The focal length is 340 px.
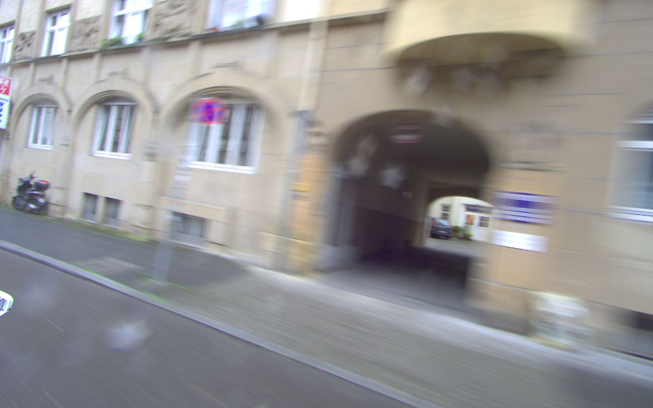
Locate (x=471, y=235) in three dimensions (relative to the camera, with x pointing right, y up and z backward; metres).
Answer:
(11.57, -1.69, -26.99)

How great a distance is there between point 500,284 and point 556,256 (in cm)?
85

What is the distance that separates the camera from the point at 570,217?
4735mm

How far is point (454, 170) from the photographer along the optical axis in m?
13.5

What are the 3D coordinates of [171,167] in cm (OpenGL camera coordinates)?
(-415, 116, -890)

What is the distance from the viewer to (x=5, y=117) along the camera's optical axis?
42.2 ft

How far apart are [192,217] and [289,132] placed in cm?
357

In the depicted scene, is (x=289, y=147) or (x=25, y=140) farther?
(x=25, y=140)

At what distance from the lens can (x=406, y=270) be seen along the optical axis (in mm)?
8822

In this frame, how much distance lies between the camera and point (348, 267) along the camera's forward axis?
26.6ft

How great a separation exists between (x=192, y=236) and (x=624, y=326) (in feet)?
27.5

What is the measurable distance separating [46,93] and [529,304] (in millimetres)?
15461

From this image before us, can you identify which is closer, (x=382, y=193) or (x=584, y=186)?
(x=584, y=186)

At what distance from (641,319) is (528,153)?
8.53ft

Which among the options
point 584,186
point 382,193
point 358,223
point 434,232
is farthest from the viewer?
point 434,232

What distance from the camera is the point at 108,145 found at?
10.3 meters

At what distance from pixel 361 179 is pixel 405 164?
5652mm

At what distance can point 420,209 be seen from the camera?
16670 mm

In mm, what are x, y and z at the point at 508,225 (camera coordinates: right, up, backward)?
(2645, -176, -4925)

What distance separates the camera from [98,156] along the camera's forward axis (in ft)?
34.5

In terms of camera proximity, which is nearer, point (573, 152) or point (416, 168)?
point (573, 152)

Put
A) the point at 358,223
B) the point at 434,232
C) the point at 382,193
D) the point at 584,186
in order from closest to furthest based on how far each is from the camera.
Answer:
the point at 584,186
the point at 358,223
the point at 382,193
the point at 434,232

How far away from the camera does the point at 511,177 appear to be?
16.4 feet
